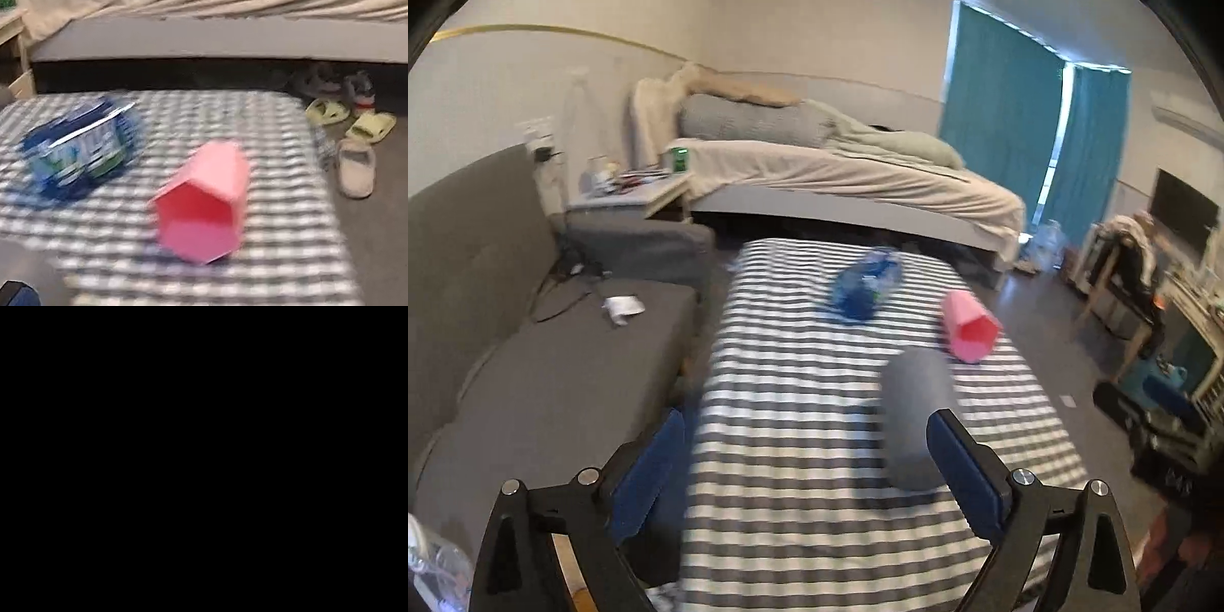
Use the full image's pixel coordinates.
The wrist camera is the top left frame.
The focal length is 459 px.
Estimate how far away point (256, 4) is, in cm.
143.3
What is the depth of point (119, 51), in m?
1.509
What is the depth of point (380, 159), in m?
1.424
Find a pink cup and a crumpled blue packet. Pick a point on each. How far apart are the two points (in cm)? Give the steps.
Pink cup: at (202, 206), depth: about 30.7 cm
Crumpled blue packet: at (80, 156), depth: about 37.6 cm
Offset in the image plane: about 11.5 cm
Depth offset = 37.6 - 30.7 = 6.9 cm
Straight-line distance = sqrt(offset in the image plane^2 + depth offset^2) = sqrt(11.5^2 + 6.9^2) = 13.4 cm
